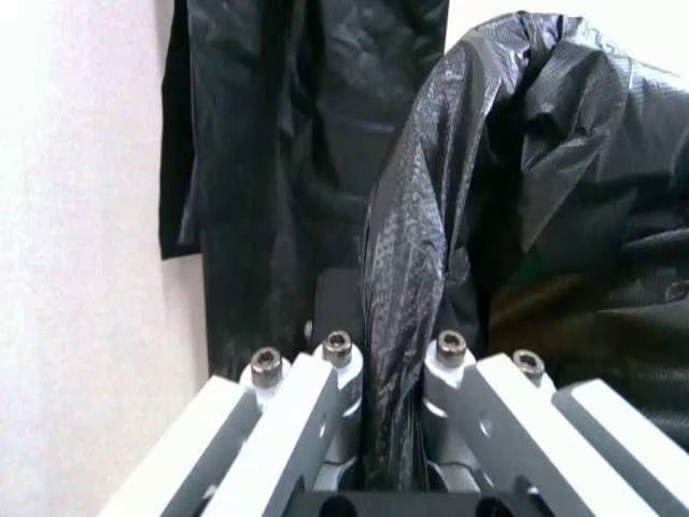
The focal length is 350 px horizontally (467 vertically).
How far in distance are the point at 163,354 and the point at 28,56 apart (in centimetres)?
20.6

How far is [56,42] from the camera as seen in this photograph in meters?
0.266

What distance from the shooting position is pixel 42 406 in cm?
29.0

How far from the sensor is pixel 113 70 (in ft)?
0.936

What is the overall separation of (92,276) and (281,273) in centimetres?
16.7

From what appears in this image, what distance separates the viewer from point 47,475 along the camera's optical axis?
11.73 inches

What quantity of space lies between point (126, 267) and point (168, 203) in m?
0.061

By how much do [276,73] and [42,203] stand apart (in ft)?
0.676

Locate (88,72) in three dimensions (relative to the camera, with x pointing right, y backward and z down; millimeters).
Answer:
(-204, -277, -113)

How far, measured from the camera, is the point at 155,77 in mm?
300

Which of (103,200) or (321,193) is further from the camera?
(321,193)

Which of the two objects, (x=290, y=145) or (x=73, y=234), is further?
(x=290, y=145)

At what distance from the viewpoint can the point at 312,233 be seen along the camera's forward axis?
1.238ft

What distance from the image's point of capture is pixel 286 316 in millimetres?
372

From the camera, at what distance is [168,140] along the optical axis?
0.283 meters

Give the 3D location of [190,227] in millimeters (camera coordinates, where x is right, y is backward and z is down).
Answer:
(-132, -302, -21)

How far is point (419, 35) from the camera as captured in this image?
1.160 feet

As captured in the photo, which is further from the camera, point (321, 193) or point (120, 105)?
point (321, 193)

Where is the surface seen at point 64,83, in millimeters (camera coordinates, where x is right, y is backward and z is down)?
(-218, -271, -104)

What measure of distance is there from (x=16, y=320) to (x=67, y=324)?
32mm

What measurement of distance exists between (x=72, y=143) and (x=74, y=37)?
0.062 meters
